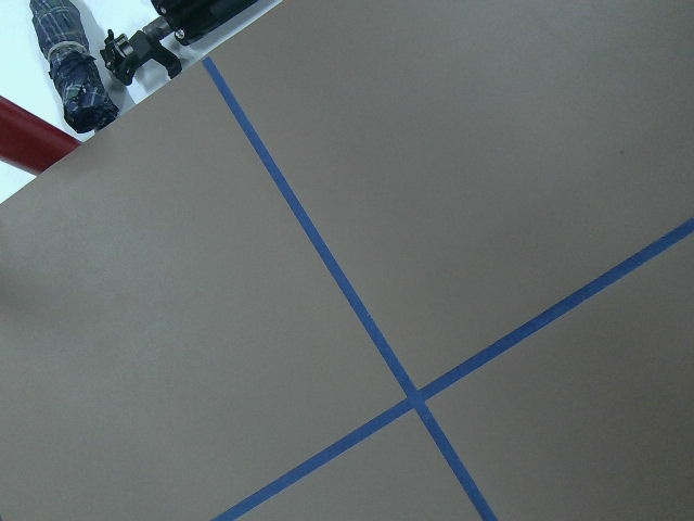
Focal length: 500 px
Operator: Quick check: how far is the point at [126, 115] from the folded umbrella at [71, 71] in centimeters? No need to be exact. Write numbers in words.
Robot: sixteen centimetres
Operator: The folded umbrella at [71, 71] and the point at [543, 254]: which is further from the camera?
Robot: the folded umbrella at [71, 71]
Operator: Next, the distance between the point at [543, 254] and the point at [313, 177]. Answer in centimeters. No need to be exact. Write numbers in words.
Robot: twenty-two centimetres
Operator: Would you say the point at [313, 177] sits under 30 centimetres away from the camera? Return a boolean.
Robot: false
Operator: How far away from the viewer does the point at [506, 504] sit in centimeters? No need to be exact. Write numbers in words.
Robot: forty centimetres
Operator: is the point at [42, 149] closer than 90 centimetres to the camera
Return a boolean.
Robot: true
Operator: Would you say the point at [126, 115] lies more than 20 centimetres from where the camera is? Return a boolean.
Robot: true
